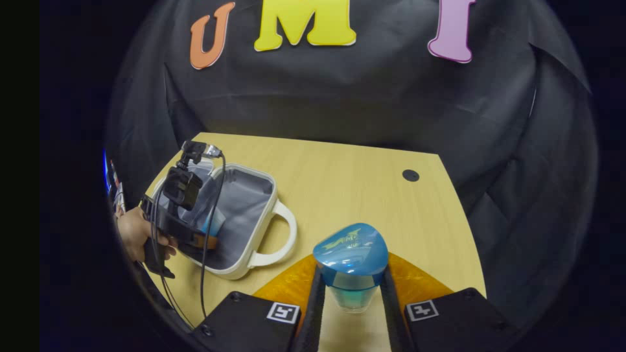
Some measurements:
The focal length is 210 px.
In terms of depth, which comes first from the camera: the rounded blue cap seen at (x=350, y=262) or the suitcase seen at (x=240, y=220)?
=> the rounded blue cap
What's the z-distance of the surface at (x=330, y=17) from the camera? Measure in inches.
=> 16.2 in
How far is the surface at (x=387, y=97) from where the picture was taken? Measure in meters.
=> 0.543 m
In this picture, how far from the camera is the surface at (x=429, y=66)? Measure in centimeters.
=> 43.0 cm
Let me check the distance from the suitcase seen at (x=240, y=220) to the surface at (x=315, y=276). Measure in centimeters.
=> 38.5 cm
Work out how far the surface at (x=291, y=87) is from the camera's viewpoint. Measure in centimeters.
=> 60.8 cm
